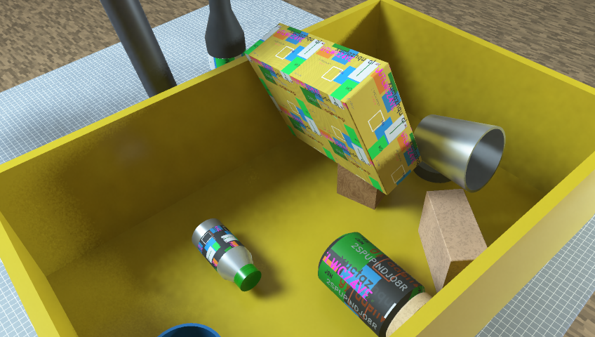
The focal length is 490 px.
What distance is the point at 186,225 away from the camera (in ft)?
2.150

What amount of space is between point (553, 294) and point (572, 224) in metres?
0.084

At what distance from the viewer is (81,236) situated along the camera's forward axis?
1.997ft

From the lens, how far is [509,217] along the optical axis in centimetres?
64.8

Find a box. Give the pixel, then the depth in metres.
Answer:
(338, 104), 0.496 metres

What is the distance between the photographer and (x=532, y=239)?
457mm

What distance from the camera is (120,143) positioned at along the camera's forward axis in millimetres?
573

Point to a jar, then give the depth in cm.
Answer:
(370,283), 50.6 cm

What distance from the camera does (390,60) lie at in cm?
78.8

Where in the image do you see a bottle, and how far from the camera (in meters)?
[226, 254], 0.568 meters

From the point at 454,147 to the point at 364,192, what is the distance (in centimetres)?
14.9

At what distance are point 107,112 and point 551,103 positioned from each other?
0.682 metres

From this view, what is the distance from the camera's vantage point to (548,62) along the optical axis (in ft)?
8.453

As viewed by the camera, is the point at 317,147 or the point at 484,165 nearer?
the point at 484,165

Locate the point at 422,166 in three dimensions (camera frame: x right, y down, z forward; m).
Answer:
(0.177, -0.003, 0.695)

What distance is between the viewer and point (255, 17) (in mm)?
1072

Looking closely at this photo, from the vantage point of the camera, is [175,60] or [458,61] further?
[175,60]

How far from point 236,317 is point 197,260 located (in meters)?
0.097

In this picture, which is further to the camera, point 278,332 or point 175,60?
point 175,60

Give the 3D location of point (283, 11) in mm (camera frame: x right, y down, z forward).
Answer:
(-32, -347, 1089)
